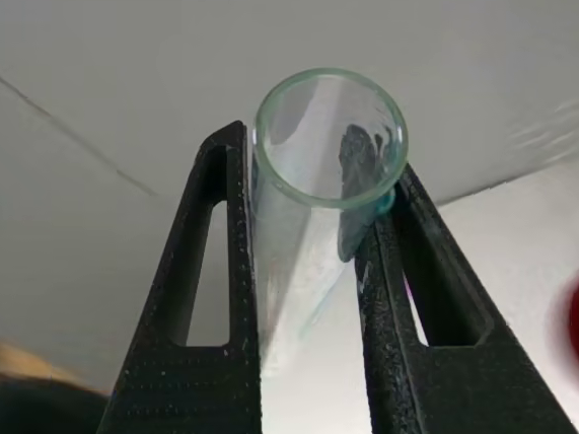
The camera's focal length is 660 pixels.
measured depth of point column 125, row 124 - 52.2 centimetres.
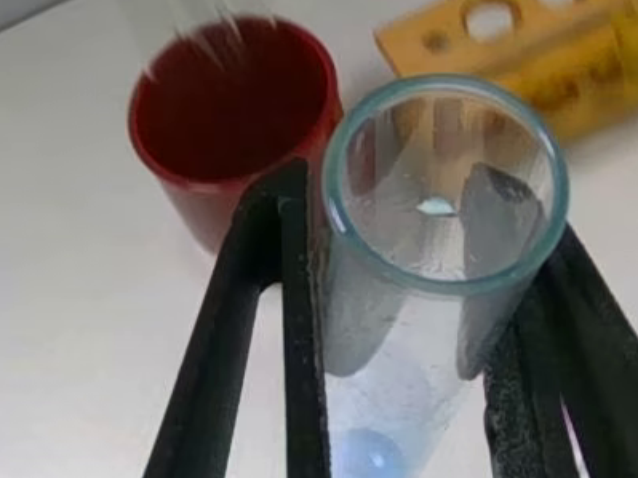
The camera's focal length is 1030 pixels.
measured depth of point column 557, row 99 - 45.1 centimetres.
